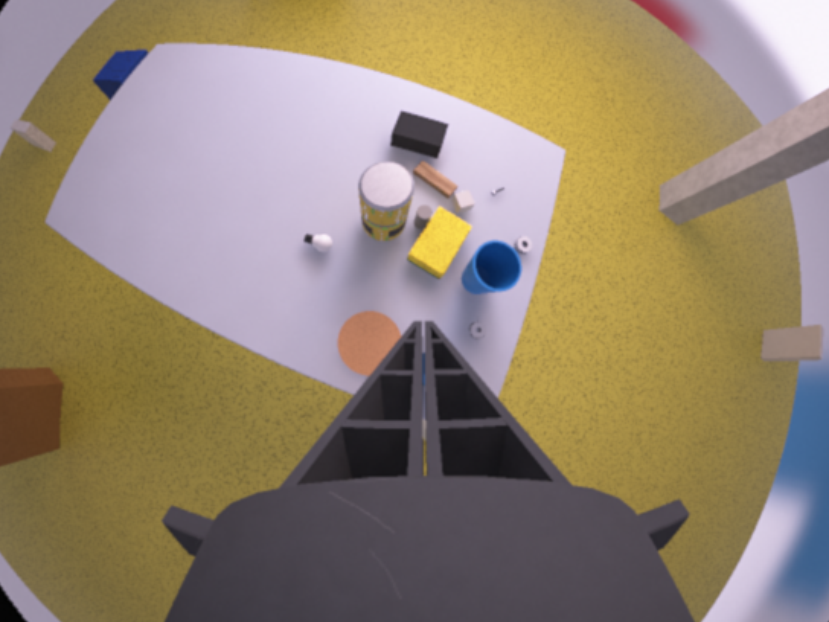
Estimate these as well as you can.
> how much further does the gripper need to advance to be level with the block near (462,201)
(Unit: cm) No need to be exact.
34 cm
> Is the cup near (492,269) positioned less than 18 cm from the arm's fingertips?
No
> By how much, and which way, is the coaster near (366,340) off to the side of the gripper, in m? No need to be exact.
Left: 0.08 m
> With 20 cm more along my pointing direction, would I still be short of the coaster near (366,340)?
Yes
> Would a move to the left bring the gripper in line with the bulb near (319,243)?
Yes
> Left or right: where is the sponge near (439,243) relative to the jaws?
Right
